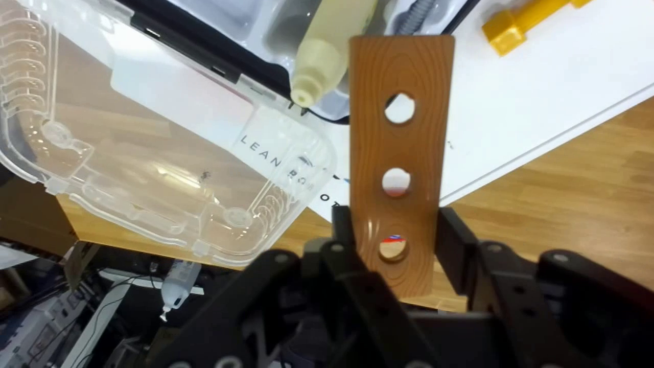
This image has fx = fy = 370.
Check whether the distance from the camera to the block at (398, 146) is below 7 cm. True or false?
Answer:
False.
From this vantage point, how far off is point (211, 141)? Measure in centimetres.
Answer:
37.6
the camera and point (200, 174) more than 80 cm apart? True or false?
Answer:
False.
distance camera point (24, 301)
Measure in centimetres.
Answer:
215.8
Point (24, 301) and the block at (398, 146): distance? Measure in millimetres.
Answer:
2757
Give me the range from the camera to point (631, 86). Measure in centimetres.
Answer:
28.2
